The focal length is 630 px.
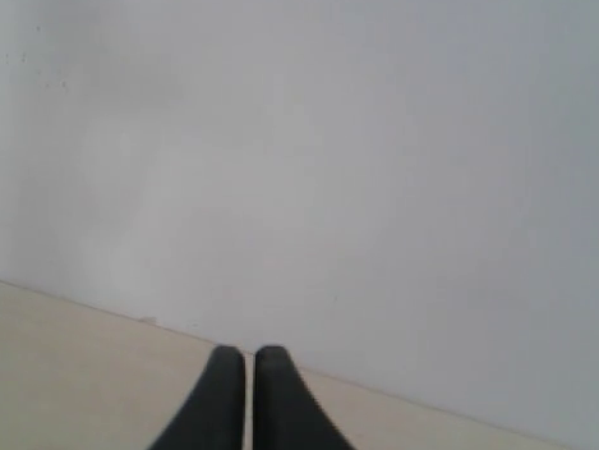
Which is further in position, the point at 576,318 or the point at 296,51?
the point at 576,318

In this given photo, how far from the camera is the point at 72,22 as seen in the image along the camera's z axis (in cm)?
62.3

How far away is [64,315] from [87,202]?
14.1 centimetres

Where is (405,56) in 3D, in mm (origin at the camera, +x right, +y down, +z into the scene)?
(95, -152, 576)

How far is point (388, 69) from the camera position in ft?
1.91

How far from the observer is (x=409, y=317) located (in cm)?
67.7

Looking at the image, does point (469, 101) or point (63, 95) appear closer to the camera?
point (469, 101)

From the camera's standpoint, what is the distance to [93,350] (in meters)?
0.68

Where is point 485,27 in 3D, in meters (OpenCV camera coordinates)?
(0.160, -0.170, 0.555)

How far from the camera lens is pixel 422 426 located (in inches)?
26.95

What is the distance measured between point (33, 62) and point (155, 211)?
0.658 ft

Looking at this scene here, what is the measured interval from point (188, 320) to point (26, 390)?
0.20m

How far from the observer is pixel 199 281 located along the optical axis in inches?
28.02

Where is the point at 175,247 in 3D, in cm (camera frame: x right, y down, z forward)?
(-13.9, 2.5, 70.0)

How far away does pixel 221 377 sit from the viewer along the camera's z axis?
0.10 meters

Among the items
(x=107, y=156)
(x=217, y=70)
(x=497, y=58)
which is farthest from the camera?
(x=107, y=156)

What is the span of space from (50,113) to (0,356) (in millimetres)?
261

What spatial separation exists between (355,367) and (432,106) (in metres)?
0.30

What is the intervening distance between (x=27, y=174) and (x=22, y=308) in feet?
0.52

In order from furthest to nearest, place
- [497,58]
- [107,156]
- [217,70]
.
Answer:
[107,156], [217,70], [497,58]

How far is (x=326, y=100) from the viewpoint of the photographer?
0.60 m

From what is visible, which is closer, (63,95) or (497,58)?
(497,58)

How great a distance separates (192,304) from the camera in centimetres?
72.6
